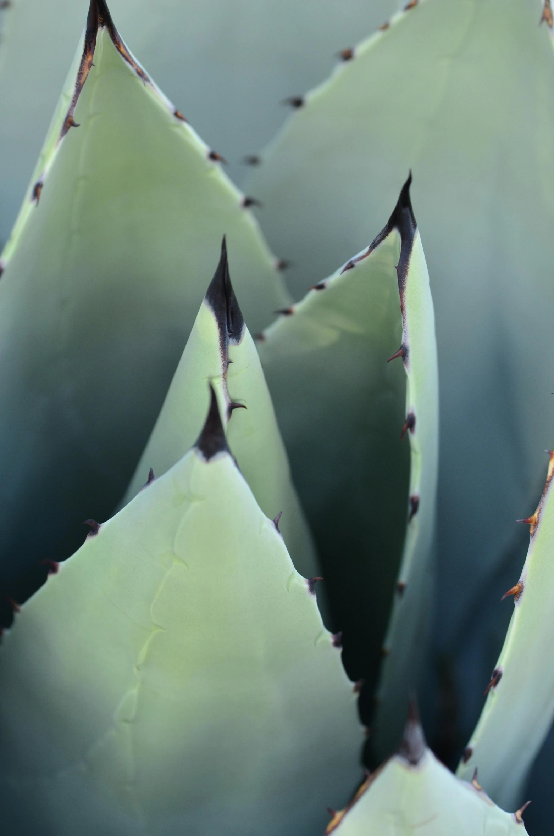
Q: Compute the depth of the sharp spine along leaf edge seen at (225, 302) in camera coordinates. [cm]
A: 35.7 centimetres
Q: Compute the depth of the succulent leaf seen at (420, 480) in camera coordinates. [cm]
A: 38.3 centimetres
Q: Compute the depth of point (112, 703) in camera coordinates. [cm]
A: 35.0 centimetres
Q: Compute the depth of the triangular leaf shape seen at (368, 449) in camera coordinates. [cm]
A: 43.6 centimetres
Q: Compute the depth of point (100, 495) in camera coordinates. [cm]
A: 45.3 centimetres
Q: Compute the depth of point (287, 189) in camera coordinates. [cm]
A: 48.2 centimetres
